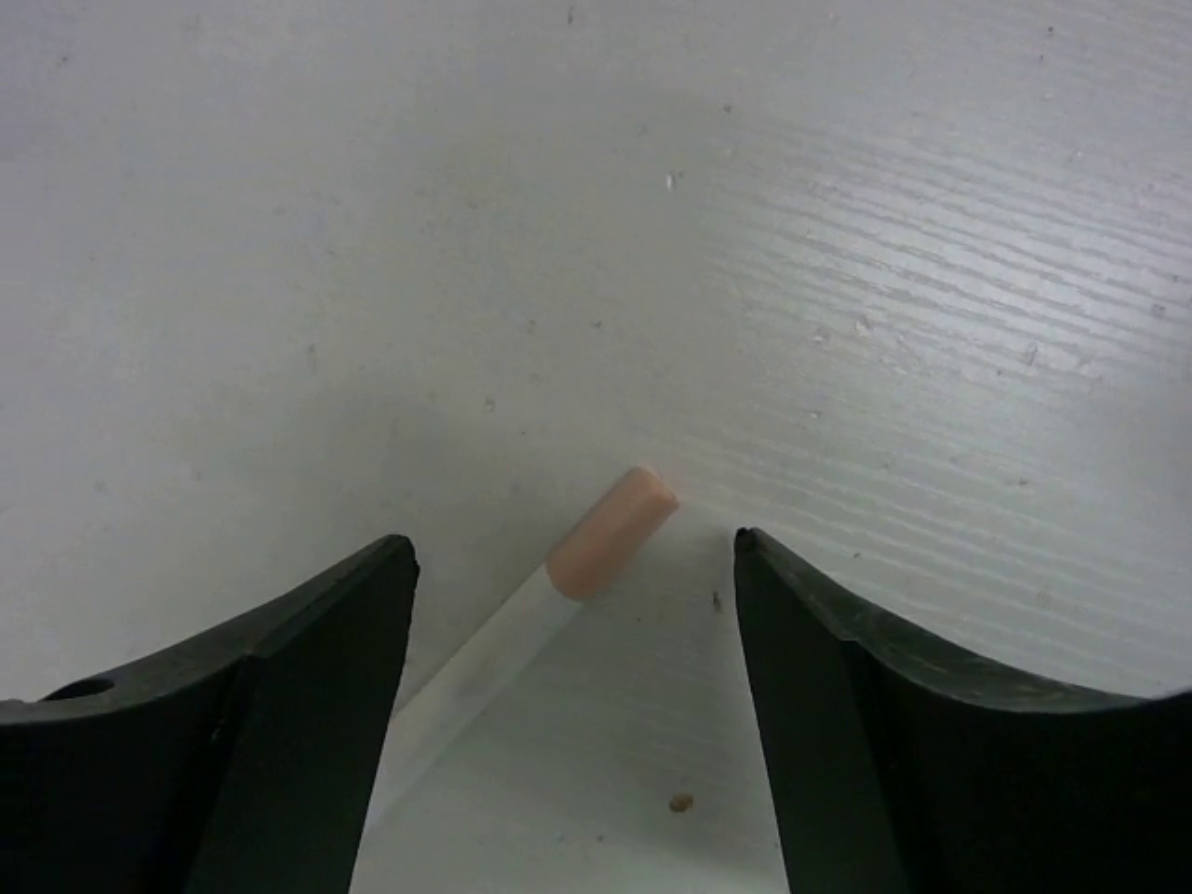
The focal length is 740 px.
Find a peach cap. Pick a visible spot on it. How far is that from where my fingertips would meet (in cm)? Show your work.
Where the fingertips would meet: at (573, 547), depth ≈ 14.9 cm
Peach cap: at (604, 539), depth ≈ 16.0 cm
Ahead = object depth - fingertip depth = 16.0 - 14.9 = 1.1 cm
Right of the fingertips ≈ 0.6 cm
Down from the fingertips ≈ 0.0 cm
Total distance = √(ahead² + right² + down²) = √(1.1² + 0.6² + 0.0²) = 1.3 cm
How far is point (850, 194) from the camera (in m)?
0.150
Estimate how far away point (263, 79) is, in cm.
16.5
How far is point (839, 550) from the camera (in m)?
0.155
